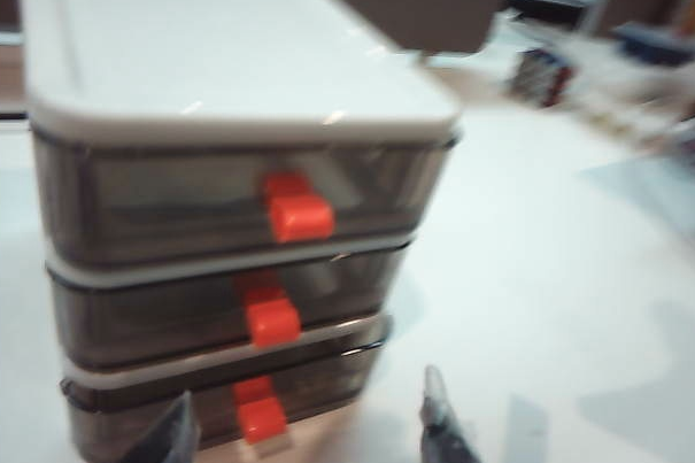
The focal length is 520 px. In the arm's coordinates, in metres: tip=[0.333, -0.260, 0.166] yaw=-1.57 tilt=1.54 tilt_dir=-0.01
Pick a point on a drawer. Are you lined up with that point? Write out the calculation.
Drawer: pixel (234, 216)
Where the gripper would land if lowered vertically: below the picture
Gap right in the picture ≈ -0.029 m
Gap up in the picture ≈ 0.078 m
Picture right, in the arm's axes = (cos(yaw), sin(yaw)) = (cos(-1.57), sin(-1.57)) = (0.001, -1.000)
Picture up, in the arm's axes = (-sin(yaw), cos(yaw)) = (1.000, 0.001)
Move = gap right × picture right + gap up × picture up = -0.029 × (0.001, -1.000) + 0.078 × (1.000, 0.001) = (0.078, 0.029) m
New position = tip + move = (0.333, -0.260) + (0.078, 0.029) = (0.411, -0.231) m
Length of the move = √(0.078² + 0.029²) = 0.083 m
Lined up (within 0.02 m)? 0.083 ≥ 0.02, so no
